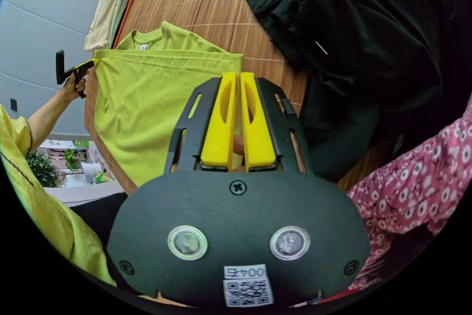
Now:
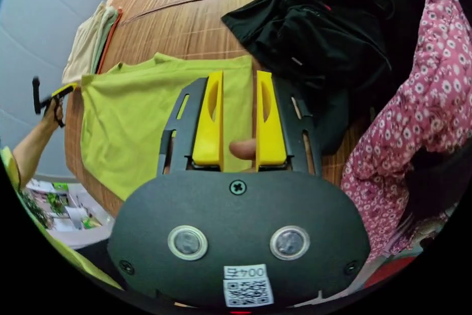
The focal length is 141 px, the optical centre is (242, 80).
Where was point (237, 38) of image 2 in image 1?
[251, 8]
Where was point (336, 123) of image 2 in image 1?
[351, 147]
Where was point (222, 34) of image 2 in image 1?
[234, 2]
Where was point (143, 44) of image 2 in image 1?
[156, 11]
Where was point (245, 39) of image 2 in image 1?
[260, 10]
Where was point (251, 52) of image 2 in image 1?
[265, 27]
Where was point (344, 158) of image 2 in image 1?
[347, 184]
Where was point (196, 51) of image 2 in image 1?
[203, 22]
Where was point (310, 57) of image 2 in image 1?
[339, 46]
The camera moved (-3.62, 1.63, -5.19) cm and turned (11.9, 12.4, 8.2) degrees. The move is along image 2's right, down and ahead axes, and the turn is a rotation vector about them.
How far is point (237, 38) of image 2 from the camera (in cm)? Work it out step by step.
Match in image 1: (251, 8)
Lens distortion: too large to triangulate
Estimated depth: about 27.6 cm
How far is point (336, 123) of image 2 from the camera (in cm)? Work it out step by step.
Match in image 1: (351, 147)
Lens distortion: too large to triangulate
Estimated depth: about 16.8 cm
